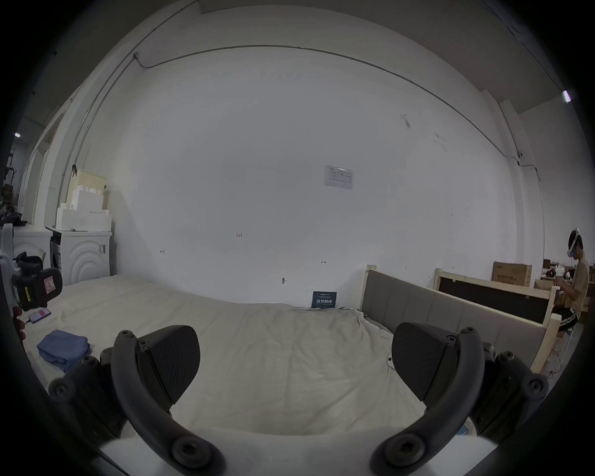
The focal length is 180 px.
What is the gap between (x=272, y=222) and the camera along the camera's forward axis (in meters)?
1.210

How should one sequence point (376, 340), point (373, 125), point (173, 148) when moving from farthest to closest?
point (373, 125) → point (173, 148) → point (376, 340)

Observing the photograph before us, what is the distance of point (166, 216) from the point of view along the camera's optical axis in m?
1.123

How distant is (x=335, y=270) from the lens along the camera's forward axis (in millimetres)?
1255

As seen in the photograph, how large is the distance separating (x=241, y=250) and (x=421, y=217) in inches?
60.55

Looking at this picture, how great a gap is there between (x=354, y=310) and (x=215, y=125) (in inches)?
70.45

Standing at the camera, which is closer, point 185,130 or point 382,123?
point 185,130

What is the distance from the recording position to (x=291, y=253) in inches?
48.18

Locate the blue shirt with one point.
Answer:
[62, 350]

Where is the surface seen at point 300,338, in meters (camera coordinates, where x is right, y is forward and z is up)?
(0.011, 0.741, -0.468)

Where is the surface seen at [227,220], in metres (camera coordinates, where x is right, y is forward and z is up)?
(-0.499, 1.176, 0.127)

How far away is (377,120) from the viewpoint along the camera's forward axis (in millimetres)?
1297

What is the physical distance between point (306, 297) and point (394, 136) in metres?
1.621

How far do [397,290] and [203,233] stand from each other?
128.8cm

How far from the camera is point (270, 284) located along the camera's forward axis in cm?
120.5

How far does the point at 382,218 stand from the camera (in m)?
1.295

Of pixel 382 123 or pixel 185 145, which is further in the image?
pixel 382 123

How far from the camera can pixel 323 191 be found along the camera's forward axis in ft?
4.092
